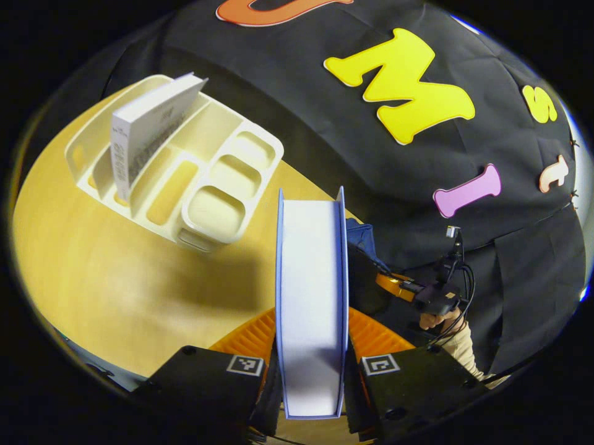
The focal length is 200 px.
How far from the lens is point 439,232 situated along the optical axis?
74.3 centimetres

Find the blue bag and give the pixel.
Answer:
(361,237)

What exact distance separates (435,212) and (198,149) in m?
0.827

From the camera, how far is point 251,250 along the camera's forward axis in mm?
454

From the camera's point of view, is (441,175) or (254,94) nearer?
(254,94)

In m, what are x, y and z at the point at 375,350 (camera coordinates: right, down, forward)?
(0.037, 0.072, 0.073)

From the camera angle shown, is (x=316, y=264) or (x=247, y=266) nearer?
(x=316, y=264)

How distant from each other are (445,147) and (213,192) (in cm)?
61.0

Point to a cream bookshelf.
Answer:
[198,180]

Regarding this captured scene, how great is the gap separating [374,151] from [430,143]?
0.175m

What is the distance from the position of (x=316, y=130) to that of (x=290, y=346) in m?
0.545

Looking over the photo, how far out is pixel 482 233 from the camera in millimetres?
659

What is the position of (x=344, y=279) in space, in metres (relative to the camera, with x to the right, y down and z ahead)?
(0.025, 0.035, 0.099)

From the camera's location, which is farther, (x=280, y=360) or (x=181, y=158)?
(x=181, y=158)

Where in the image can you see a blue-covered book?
[311, 296]

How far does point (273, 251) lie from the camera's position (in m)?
0.495

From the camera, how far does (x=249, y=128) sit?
0.316 m

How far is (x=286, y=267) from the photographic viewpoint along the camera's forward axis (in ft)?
0.348

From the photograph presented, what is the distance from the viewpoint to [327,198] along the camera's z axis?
0.717 m

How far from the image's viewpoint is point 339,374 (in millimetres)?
77
